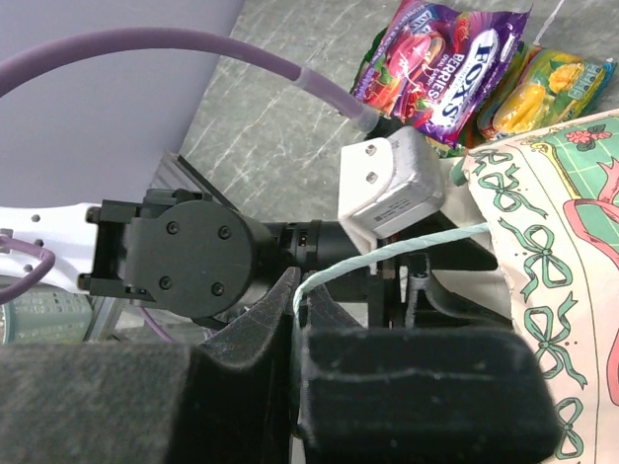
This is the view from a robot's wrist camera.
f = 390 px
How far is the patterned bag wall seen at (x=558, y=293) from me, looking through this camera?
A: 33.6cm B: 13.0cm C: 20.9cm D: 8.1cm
B
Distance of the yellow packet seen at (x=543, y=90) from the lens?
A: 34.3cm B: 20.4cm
A
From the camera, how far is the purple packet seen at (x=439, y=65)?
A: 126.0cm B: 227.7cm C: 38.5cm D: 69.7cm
C
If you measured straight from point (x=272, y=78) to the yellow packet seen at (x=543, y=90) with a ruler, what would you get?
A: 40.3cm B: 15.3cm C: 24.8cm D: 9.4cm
A
